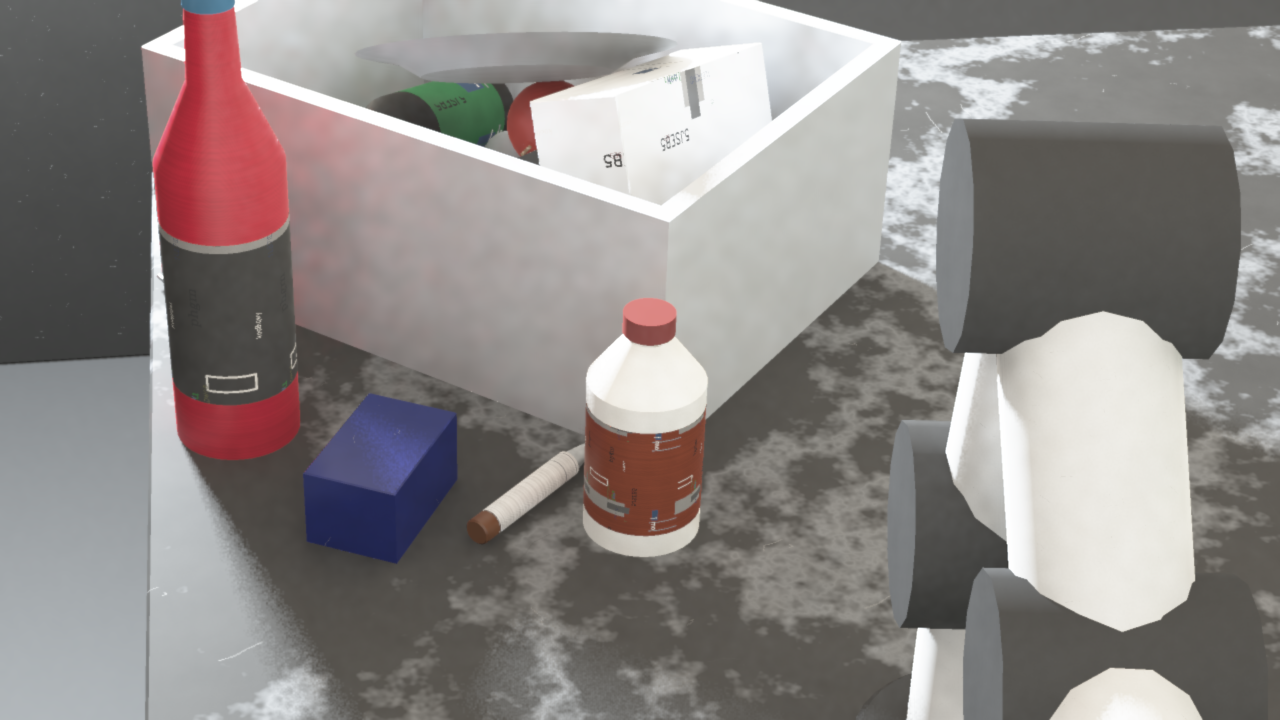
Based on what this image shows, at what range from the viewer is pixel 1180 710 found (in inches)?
35.75

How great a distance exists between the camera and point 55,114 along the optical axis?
2.844m

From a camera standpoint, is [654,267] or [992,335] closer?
[992,335]

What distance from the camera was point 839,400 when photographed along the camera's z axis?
1.493m

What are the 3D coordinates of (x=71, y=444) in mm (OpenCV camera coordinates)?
(-703, 105, 2876)

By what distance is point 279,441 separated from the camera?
1424mm

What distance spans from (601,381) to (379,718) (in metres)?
0.227

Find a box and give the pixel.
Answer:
[381,477]

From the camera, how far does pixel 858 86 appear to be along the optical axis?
1.514 metres

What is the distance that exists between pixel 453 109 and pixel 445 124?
1.8 centimetres

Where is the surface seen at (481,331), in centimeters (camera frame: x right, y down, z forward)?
(-9.9, -1.8, 145.8)

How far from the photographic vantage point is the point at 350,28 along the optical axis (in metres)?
1.677

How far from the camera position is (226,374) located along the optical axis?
138.2cm

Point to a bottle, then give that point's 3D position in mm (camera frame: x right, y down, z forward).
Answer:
(226, 253), at (-238, -61, 1338)

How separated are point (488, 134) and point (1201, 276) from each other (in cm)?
87.3

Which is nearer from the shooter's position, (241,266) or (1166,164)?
(1166,164)

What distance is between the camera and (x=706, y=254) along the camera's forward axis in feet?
4.572

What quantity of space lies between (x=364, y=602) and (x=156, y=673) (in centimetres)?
12.4

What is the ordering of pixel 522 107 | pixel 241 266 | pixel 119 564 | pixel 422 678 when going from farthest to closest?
pixel 119 564 → pixel 522 107 → pixel 241 266 → pixel 422 678
